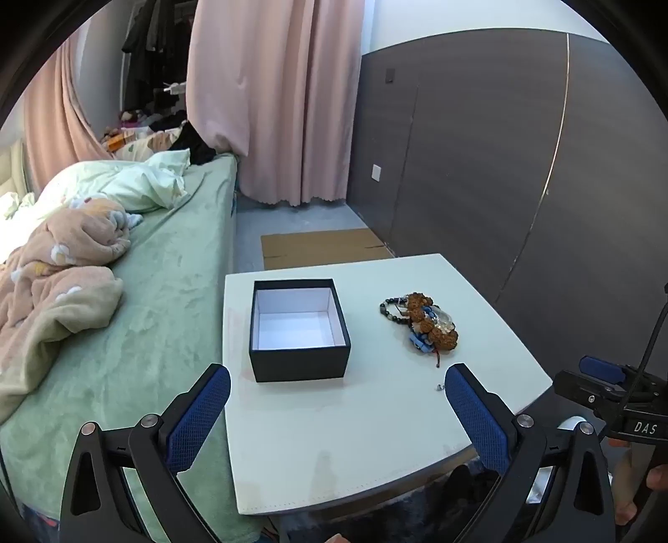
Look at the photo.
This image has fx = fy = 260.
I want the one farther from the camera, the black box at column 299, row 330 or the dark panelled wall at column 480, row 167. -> dark panelled wall
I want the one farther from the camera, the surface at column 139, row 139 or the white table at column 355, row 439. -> surface at column 139, row 139
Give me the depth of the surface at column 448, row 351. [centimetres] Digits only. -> 33.3
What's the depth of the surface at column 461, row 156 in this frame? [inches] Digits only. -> 31.0
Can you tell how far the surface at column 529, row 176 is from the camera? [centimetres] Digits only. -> 54.2
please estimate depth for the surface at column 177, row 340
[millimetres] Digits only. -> 301
